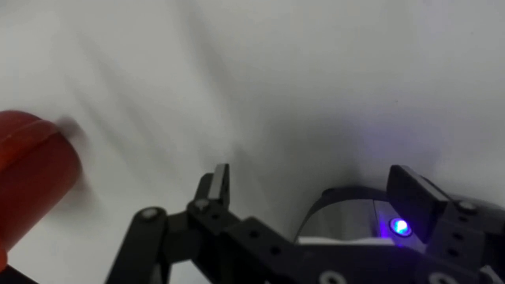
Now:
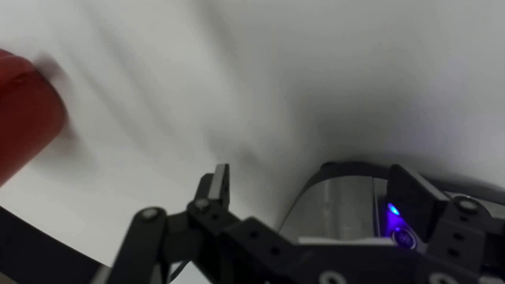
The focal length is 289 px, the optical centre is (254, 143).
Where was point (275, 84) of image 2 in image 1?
[274, 137]
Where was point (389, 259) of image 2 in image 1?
on the gripper
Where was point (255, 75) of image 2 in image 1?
[256, 129]
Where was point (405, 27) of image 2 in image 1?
[383, 88]
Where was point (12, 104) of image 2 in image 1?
[35, 162]
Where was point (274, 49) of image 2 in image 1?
[272, 108]
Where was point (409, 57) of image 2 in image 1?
[389, 112]
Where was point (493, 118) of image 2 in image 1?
[469, 161]
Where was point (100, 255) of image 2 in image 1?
out of view
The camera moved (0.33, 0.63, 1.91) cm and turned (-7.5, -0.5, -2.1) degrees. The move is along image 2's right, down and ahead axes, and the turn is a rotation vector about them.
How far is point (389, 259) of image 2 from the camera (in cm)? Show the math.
In image 1: it moves with the camera, so can't triangulate
Estimated depth: about 9.0 cm
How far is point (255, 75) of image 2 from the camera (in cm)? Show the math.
In image 1: (256, 129)
Lens distortion: small
With the camera's turn undone = (256, 129) rotated by (7.5, 0.5, 2.1) degrees = (260, 91)
Shift in y = 91 - 75 = 16 px
Pixels from centre = 91 - 143 = -52 px
Depth = (focal length * move down - pixels from centre * move ahead) / shift = (289 * 0.63 - (-52) * 1.91) / 16 = (182.07 - (-99.32)) / 16 = 281.39 / 16 = 17.6 cm
